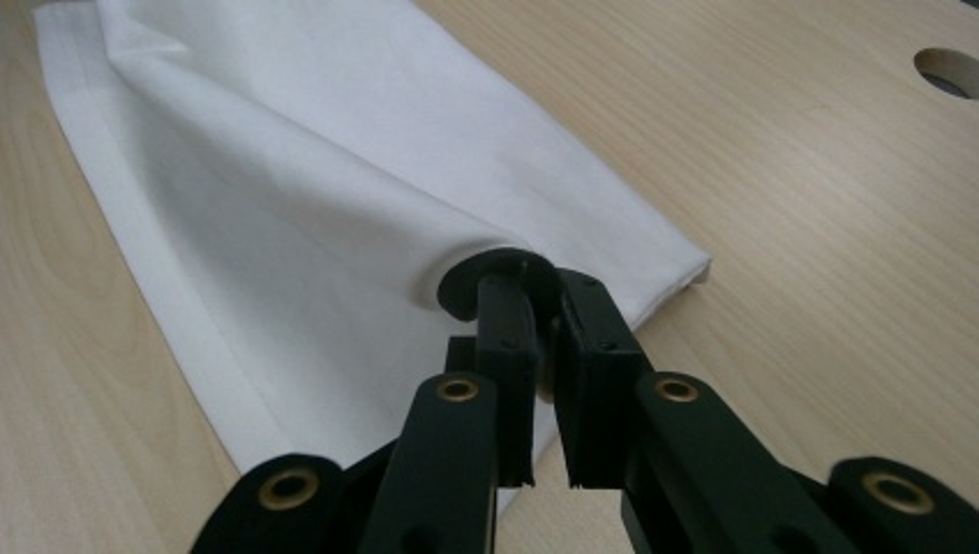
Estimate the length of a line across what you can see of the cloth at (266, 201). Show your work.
Physical size ≈ 19.6 cm
Endpoints: (132, 267), (508, 83)
Size in pixels = √((508 − 132)² + (267 − 83)²) = 419 px
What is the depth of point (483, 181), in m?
0.232
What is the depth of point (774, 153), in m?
0.260
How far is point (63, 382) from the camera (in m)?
0.180
